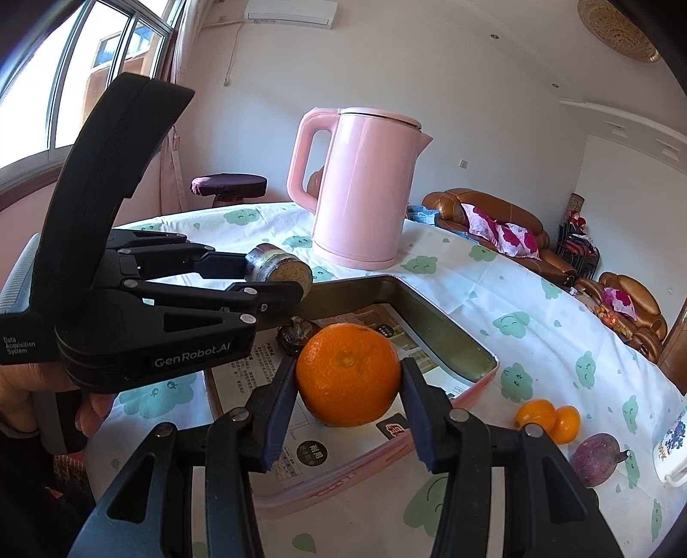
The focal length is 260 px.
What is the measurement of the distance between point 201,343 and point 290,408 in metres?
0.04

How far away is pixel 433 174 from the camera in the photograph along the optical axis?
8.097 ft

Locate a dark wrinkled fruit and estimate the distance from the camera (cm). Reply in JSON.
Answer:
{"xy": [296, 335], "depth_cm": 20.3}

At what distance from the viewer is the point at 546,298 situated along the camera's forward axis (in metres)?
0.32

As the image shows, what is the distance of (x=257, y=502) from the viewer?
8.1cm

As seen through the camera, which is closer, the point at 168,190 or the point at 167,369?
the point at 167,369

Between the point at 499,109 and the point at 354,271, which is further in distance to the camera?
the point at 499,109

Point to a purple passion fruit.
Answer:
(594, 459)

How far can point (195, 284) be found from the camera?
10.53 inches

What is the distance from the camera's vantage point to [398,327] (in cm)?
26.9

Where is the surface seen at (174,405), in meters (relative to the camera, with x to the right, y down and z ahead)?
(-0.120, 0.077, 0.143)

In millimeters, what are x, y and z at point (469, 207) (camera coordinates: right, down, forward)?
(1201, -867, 2279)

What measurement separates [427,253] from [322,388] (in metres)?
0.38

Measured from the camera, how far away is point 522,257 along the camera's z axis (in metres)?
2.27

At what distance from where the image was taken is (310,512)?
0.358 ft

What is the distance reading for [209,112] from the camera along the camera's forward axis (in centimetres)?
167.7

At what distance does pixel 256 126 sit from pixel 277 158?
37.4cm

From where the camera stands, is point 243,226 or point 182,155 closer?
point 243,226

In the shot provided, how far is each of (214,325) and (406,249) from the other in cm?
40.1
